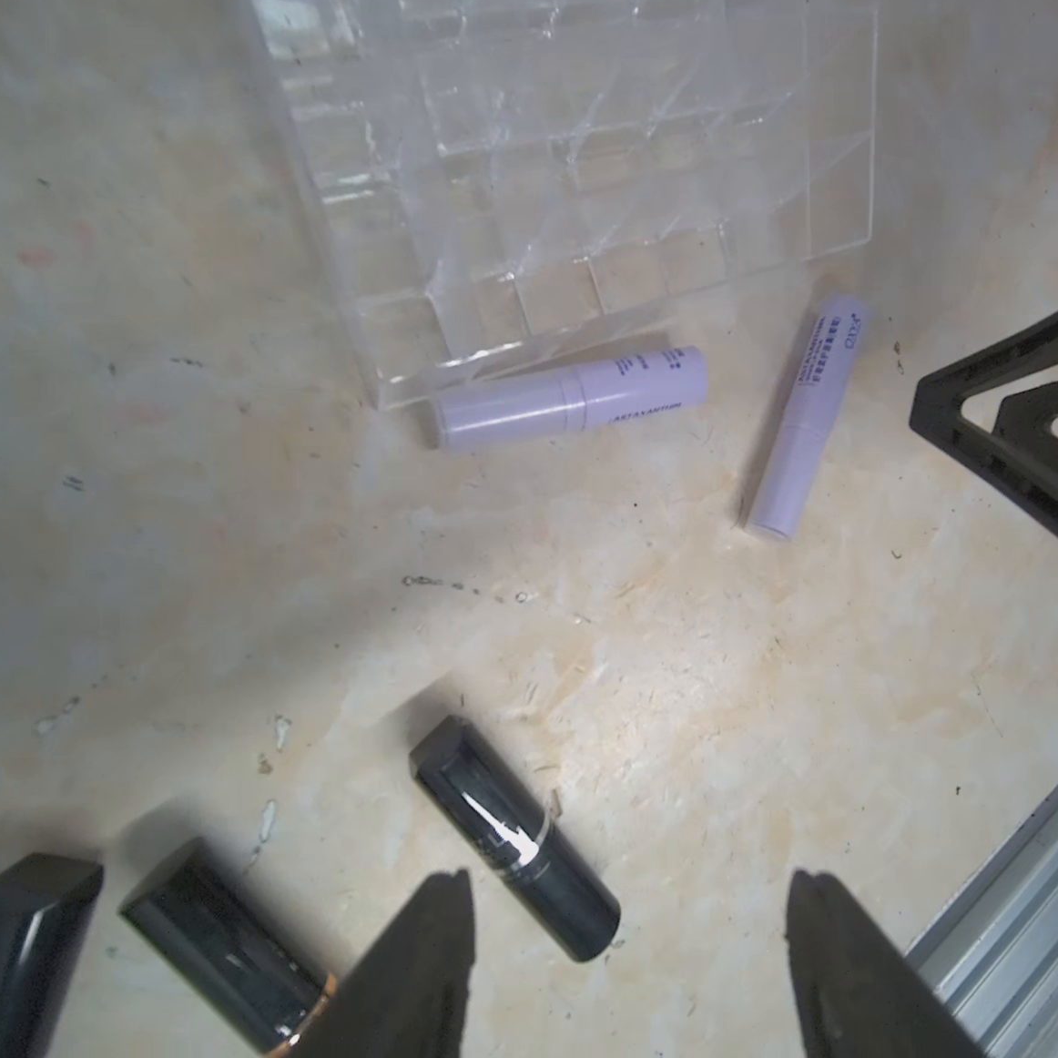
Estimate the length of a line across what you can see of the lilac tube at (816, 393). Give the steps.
Physical size ≈ 8.3 cm
Edges: (766, 538), (851, 296)
Size in pixels = √((851 - 766)² + (538 - 296)²) = 256 px
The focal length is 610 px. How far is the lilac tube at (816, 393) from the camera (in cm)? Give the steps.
Distance from the camera = focal length × physical size / size in pixels = 610 × 8.3 / 256 = 19.8 cm
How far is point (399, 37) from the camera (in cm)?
15.5
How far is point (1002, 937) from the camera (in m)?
0.265
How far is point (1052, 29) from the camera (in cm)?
25.2
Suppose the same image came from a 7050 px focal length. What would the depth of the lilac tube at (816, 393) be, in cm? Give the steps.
Distance from the camera = focal length × physical size / size in pixels = 7050 × 8.3 / 256 = 228.6 cm
